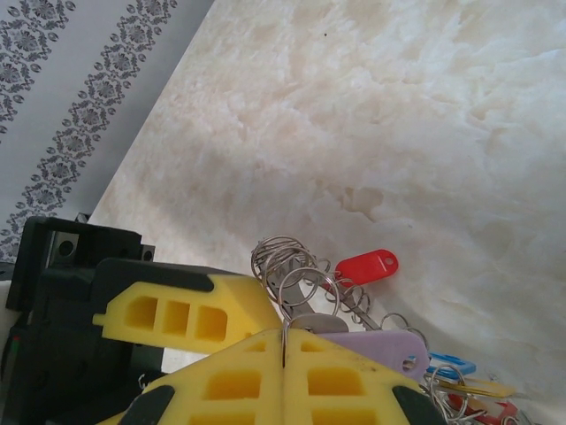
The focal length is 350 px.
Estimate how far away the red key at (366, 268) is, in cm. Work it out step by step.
Physical size ≈ 2.2 cm
Endpoints: (362, 254), (370, 283)
Size in the image = √((370 - 362)² + (283 - 254)²) = 30 px
Distance = focal length · physical size / size in the image = 350 · 2.2 / 30 = 25.7 cm
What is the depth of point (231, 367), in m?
0.070
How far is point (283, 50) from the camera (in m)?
0.451
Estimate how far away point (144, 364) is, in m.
0.158
